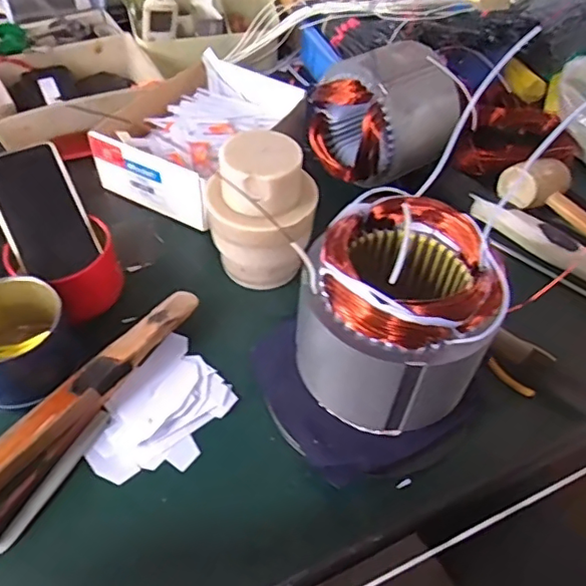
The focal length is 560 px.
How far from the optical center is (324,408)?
0.490 meters

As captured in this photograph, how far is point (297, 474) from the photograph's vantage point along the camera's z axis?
0.491 metres

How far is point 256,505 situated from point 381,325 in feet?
0.665

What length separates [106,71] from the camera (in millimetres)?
892

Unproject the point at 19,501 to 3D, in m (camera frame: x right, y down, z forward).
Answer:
(-0.219, 0.167, 0.450)

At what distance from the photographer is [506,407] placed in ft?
1.808

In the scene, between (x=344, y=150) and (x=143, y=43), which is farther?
(x=143, y=43)

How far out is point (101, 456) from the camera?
0.482m

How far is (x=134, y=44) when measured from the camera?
87.9 cm

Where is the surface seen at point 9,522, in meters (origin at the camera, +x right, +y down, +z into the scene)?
(-0.223, 0.180, 0.441)

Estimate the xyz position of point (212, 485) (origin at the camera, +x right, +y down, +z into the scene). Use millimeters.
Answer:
(-69, 164, 480)

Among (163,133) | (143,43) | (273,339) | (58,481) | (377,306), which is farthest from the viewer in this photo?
(143,43)

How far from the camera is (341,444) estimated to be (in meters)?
0.481

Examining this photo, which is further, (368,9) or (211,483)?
(368,9)

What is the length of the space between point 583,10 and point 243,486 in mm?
873

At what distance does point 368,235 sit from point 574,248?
32.5cm

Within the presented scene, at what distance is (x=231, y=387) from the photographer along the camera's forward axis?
53.7 centimetres

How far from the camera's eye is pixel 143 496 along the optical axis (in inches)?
18.35

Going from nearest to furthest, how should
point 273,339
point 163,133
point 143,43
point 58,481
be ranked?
point 58,481
point 273,339
point 163,133
point 143,43

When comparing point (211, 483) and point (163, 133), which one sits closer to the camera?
point (211, 483)

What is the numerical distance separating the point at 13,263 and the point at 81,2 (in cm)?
73.3

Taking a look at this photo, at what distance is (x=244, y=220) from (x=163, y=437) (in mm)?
216

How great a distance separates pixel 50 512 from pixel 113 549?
62 mm
